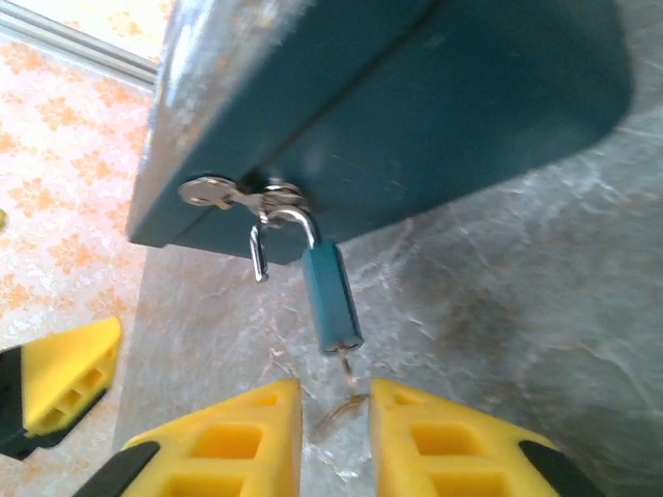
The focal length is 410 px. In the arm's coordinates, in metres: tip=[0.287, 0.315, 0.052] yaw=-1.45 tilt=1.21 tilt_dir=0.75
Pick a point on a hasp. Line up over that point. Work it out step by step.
Hasp: pixel (223, 193)
Spot straight below the gripper: (445, 399)
Error right in the image ≈ -0.016 m
Error up in the image ≈ 0.053 m
Image right, in the arm's axes = (cos(yaw), sin(yaw)) = (cos(-1.45), sin(-1.45)) = (0.121, -0.993)
Image up, in the arm's axes = (-sin(yaw), cos(yaw)) = (0.993, 0.121)
Move = error right × image right + error up × image up = -0.016 × (0.121, -0.993) + 0.053 × (0.993, 0.121) = (0.051, 0.022) m
New position = tip + move = (0.287, 0.315) + (0.051, 0.022) = (0.338, 0.337) m
Distance to move = √(0.051² + 0.022²) = 0.056 m
Lined up before the move (within 0.02 m)? 0.056 ≥ 0.02, so no
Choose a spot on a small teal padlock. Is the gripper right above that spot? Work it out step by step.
Small teal padlock: pixel (332, 295)
Spot straight below the gripper: (445, 399)
Error right in the image ≈ 0.008 m (measured parallel to the ground, though from here the point appears left of the landing spot)
Error up in the image ≈ 0.021 m
Image right, in the arm's axes = (cos(yaw), sin(yaw)) = (cos(-1.45), sin(-1.45)) = (0.121, -0.993)
Image up, in the arm's axes = (-sin(yaw), cos(yaw)) = (0.993, 0.121)
Move = error right × image right + error up × image up = 0.008 × (0.121, -0.993) + 0.021 × (0.993, 0.121) = (0.022, -0.005) m
New position = tip + move = (0.287, 0.315) + (0.022, -0.005) = (0.309, 0.310) m
Distance to move = √(0.022² + (-0.005)²) = 0.023 m
Lined up (within 0.02 m)? 0.023 ≥ 0.02, so no
